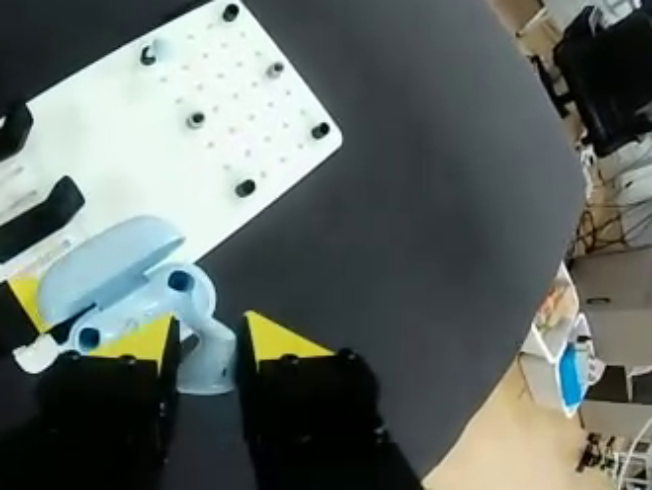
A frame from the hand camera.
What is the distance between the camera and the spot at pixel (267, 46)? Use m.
Approximately 0.311 m.

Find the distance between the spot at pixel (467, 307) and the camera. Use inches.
The depth is 16.2 in.

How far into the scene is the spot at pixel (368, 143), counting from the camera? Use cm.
35.9 cm, roughly.

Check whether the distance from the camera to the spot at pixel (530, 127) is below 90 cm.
Yep.

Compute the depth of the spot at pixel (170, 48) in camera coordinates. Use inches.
I'd estimate 10.6 in.

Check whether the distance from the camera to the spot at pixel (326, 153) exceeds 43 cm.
Nope.

